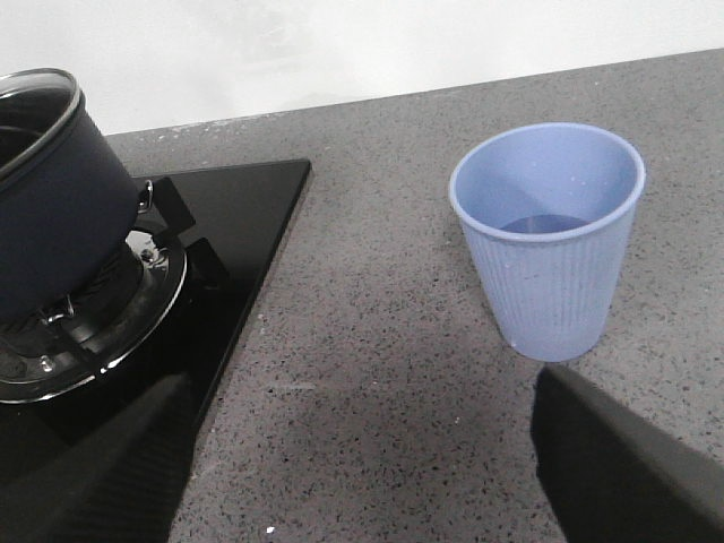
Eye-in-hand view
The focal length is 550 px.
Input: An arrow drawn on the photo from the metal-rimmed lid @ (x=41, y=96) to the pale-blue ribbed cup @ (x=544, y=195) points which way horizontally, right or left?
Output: Right.
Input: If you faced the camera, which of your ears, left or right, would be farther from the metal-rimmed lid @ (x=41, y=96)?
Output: Left.
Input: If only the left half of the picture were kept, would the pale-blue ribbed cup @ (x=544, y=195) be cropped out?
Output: Yes.
